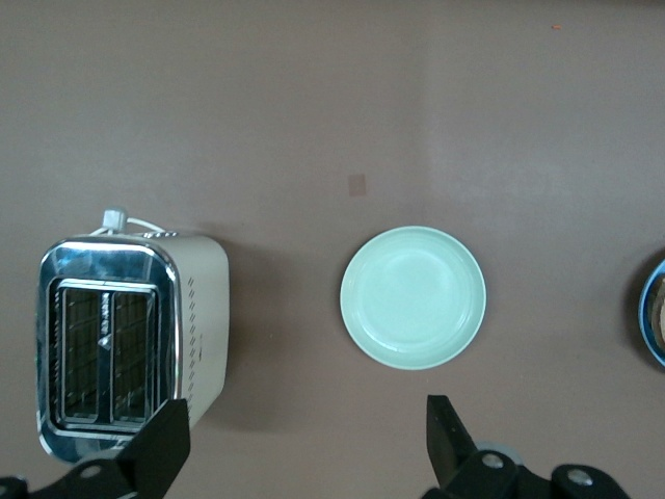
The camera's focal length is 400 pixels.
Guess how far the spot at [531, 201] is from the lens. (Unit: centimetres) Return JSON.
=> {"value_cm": 55.7}
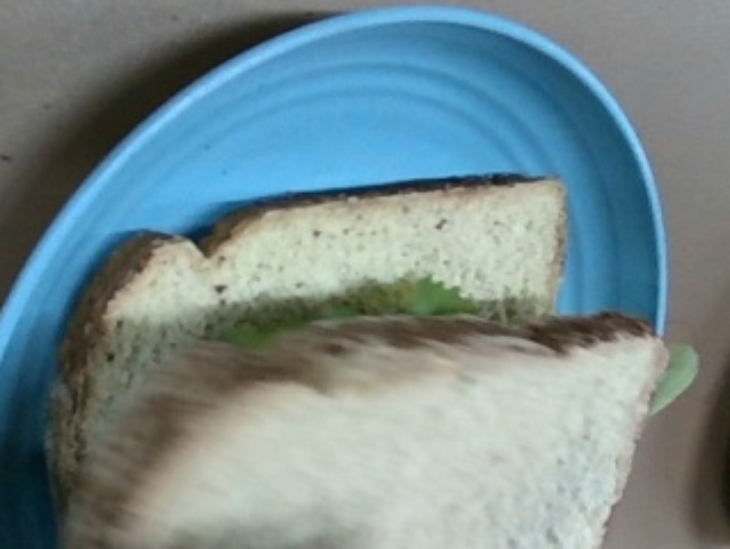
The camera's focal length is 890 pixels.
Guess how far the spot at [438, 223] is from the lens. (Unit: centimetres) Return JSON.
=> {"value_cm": 21.6}
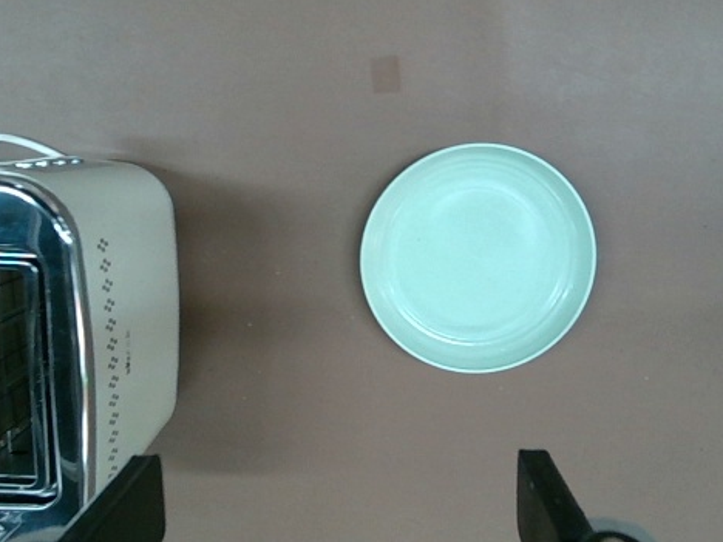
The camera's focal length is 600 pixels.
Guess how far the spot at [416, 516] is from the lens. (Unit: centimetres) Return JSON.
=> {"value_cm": 58.4}
